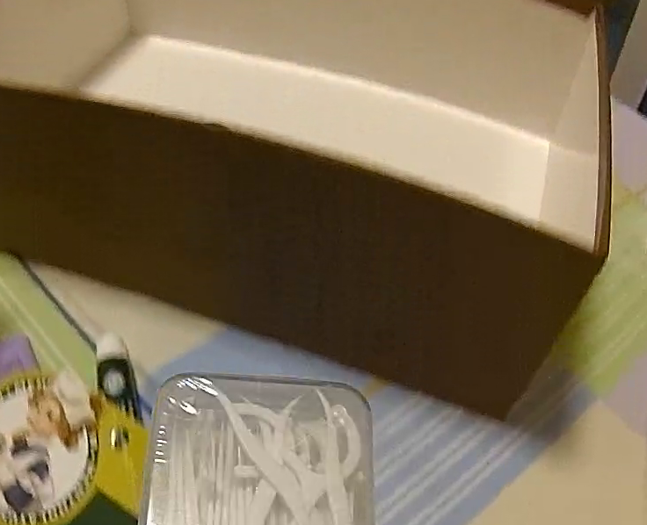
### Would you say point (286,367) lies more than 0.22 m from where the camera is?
yes

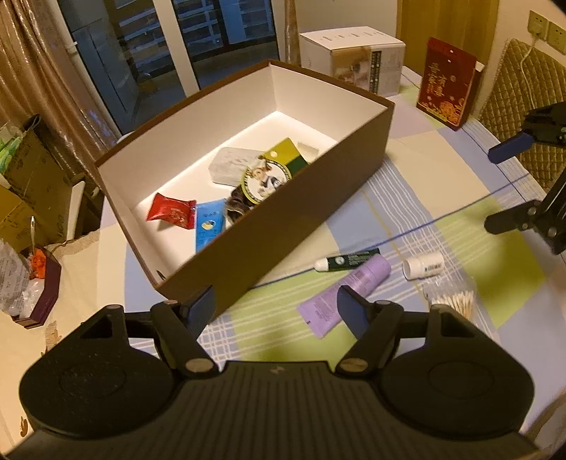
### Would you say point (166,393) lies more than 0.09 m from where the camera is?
no

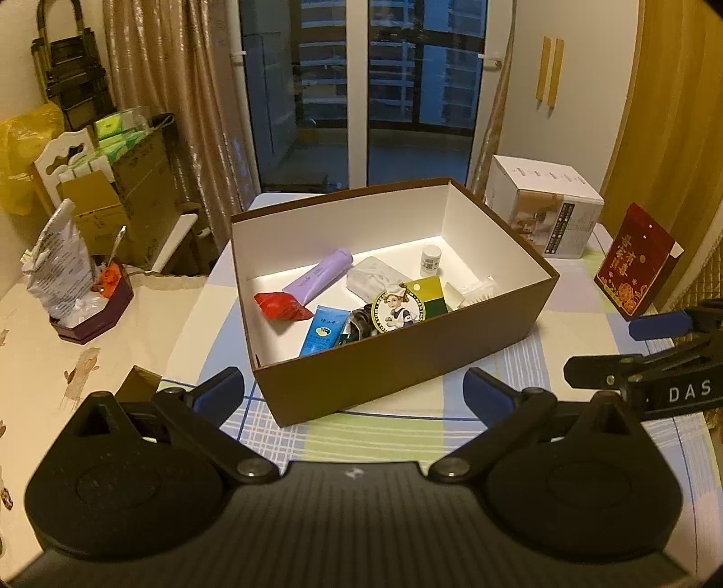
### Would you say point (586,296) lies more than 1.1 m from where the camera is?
no

